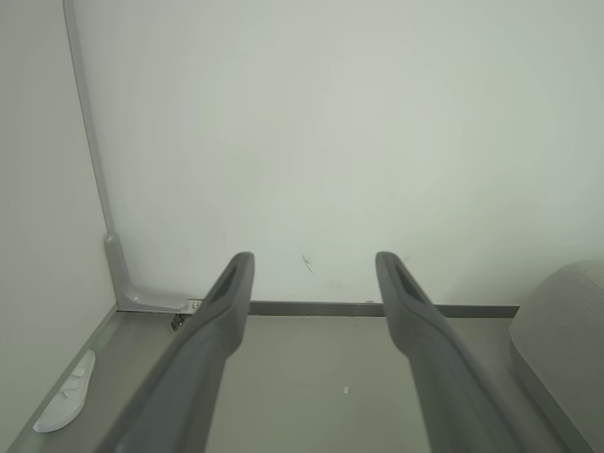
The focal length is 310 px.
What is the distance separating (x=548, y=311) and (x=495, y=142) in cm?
37.1

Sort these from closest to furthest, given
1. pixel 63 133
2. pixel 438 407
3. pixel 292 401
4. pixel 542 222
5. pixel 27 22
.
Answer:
pixel 438 407 → pixel 27 22 → pixel 63 133 → pixel 292 401 → pixel 542 222

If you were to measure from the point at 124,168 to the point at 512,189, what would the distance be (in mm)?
880

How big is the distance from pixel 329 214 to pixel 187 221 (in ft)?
1.08

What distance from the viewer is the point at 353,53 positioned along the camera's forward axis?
566 millimetres

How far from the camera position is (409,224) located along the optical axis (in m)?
0.75

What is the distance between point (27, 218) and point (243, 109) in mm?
400

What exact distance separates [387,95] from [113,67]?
526mm

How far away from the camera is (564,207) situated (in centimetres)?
72.7

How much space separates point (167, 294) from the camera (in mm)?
821

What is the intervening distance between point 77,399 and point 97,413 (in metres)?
0.04

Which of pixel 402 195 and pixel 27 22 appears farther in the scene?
pixel 402 195

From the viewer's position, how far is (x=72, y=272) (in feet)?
1.95

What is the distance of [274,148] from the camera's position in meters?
0.65

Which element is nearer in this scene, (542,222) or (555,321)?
(555,321)

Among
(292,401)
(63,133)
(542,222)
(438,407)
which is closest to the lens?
(438,407)

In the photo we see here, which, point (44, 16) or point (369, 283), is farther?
point (369, 283)

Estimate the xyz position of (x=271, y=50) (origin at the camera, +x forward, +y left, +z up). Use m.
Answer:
(0.565, 0.056, 0.328)

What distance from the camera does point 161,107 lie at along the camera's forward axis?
2.005ft

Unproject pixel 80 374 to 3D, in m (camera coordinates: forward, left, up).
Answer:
(0.626, 0.439, -0.293)

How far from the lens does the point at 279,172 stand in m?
0.68

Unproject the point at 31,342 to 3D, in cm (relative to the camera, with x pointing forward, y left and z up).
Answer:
(50.2, 43.3, -18.6)

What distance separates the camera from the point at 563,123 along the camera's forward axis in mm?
623
